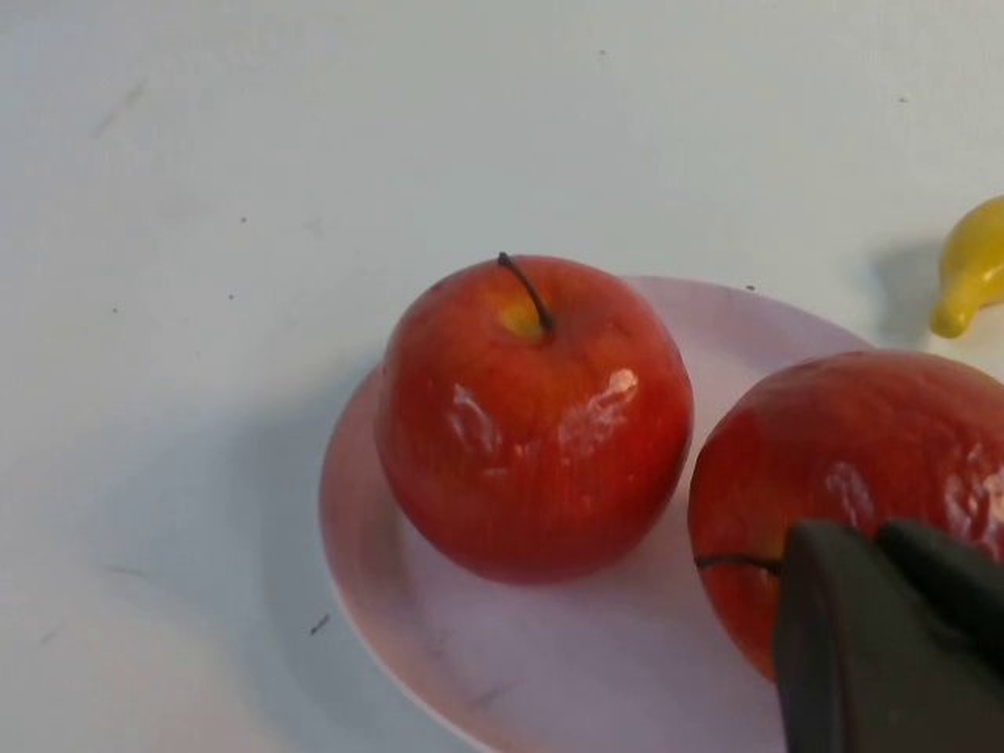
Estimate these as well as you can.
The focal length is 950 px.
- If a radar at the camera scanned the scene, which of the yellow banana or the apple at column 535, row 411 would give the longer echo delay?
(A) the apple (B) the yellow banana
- (B) the yellow banana
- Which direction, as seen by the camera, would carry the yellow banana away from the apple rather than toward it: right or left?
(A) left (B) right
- (B) right
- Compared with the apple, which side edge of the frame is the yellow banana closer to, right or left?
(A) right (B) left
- (A) right
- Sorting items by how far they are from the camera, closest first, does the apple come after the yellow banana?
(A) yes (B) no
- (B) no
